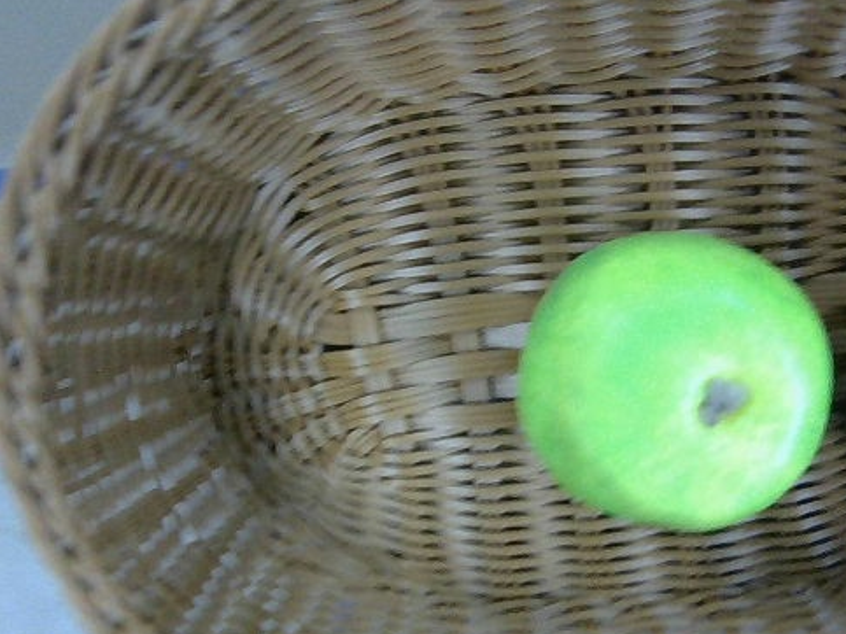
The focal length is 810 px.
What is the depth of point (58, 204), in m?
0.198
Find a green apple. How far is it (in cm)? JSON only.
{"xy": [675, 382], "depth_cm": 18.7}
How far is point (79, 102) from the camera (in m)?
0.193
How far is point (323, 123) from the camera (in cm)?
24.0
